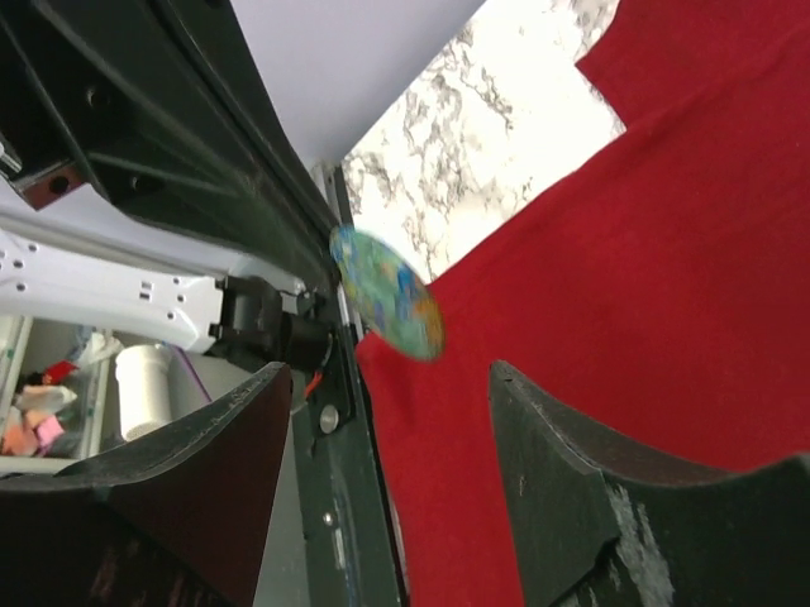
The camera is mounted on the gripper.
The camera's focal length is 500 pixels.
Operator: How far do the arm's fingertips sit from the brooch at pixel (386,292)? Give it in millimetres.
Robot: 32 mm
